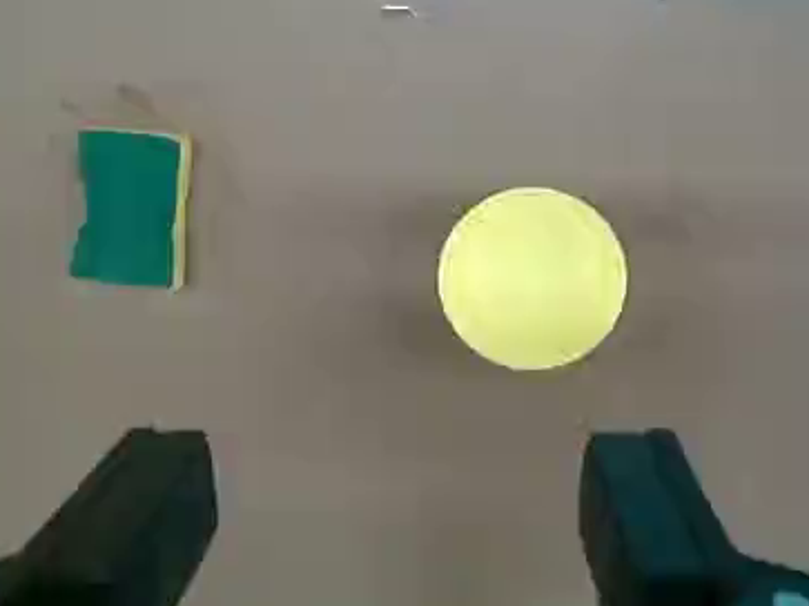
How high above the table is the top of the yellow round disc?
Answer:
approx. 1.9 inches
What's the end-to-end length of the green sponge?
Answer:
approx. 4.2 inches
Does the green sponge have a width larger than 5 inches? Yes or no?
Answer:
no
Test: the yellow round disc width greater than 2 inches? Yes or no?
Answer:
yes
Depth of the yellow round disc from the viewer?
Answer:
approx. 21.5 inches
